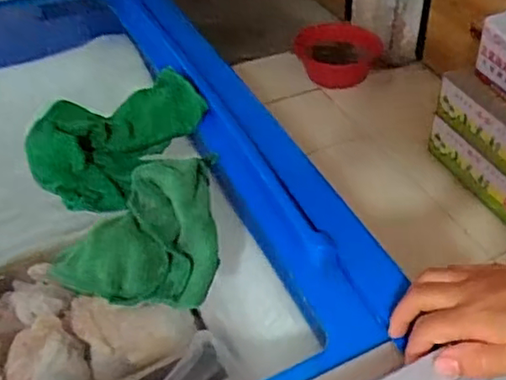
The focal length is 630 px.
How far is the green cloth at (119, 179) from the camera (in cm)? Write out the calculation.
Edge pixels: (168, 68), (169, 306)
Actual size ≈ 21.9 cm
Size in the image = √((169 - 168)² + (306 - 68)²) = 238 px
Depth = focal length × actual size / size in the image = 630 × 21.9 / 238 = 58.0 cm
